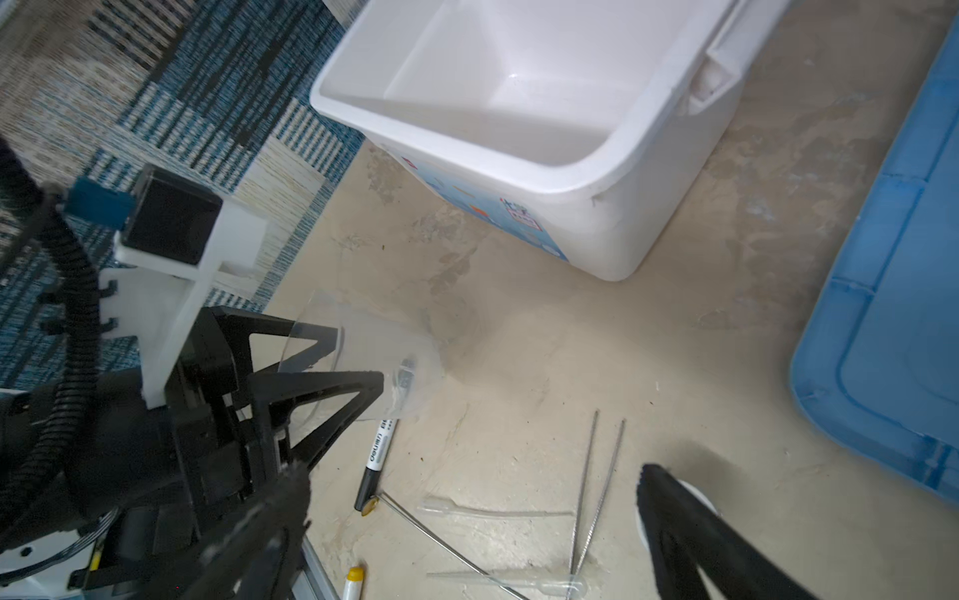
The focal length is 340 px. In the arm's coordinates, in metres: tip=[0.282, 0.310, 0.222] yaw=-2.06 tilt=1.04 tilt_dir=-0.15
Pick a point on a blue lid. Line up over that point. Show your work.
Blue lid: pixel (857, 373)
Going straight down, the gripper lands at: (604, 484)
Gap right in the image ≈ 0.157 m
Gap up in the image ≈ 0.054 m
Image right, in the arm's axes = (cos(yaw), sin(yaw)) = (cos(-2.06), sin(-2.06)) = (-0.470, -0.883)
Image up, in the arm's axes = (-sin(yaw), cos(yaw)) = (0.883, -0.470)
Move = gap right × image right + gap up × image up = 0.157 × (-0.470, -0.883) + 0.054 × (0.883, -0.470) = (-0.026, -0.164) m
Goal = tip + move = (0.282, 0.310) + (-0.026, -0.164) = (0.256, 0.146) m
Length of the move = √((-0.026)² + (-0.164)²) = 0.166 m
Lined up before the move (within 0.02 m)? 0.166 ≥ 0.02, so no
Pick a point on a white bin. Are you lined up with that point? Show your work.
White bin: pixel (557, 111)
Going straight down, the gripper lands at: (604, 484)
Gap right in the image ≈ 0.018 m (as if seen from straight overhead; perspective puts the point's pixel left of the landing spot)
Gap up in the image ≈ 0.349 m
Image right, in the arm's axes = (cos(yaw), sin(yaw)) = (cos(-2.06), sin(-2.06)) = (-0.470, -0.883)
Image up, in the arm's axes = (-sin(yaw), cos(yaw)) = (0.883, -0.470)
Move = gap right × image right + gap up × image up = 0.018 × (-0.470, -0.883) + 0.349 × (0.883, -0.470) = (0.300, -0.180) m
Goal = tip + move = (0.282, 0.310) + (0.300, -0.180) = (0.582, 0.130) m
Length of the move = √(0.300² + (-0.180)²) = 0.350 m
Lined up (within 0.02 m)? 0.350 ≥ 0.02, so no
